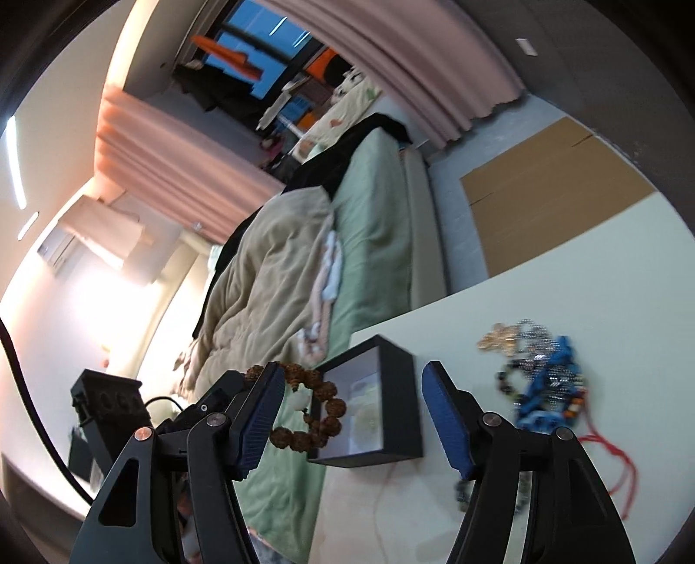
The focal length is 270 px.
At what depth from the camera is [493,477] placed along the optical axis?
0.051 metres

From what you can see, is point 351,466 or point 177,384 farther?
point 177,384

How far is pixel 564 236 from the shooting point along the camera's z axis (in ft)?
1.912

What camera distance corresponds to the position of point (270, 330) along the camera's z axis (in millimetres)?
502

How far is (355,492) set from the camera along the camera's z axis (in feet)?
0.769

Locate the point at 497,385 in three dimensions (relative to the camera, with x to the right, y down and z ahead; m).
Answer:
(0.122, 0.072, 0.191)

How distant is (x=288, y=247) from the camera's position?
2.122 ft

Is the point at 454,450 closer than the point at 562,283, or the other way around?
the point at 454,450

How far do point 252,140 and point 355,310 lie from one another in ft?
8.469

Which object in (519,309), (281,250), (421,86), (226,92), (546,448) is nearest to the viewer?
(546,448)

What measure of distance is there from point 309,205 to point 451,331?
1.890 ft

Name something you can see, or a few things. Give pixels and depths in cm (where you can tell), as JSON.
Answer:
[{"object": "white table", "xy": [586, 277]}, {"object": "box", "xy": [391, 395], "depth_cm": 21.8}, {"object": "red cord", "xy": [633, 473]}]

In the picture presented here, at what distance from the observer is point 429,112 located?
3.697ft

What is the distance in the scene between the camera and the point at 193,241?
2.156 metres

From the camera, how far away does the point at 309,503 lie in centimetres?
27.4

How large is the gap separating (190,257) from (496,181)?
2.428 metres

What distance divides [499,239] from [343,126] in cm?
117.2

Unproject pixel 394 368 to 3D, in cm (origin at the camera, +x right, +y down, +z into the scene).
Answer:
(4.0, 6.5, 24.2)
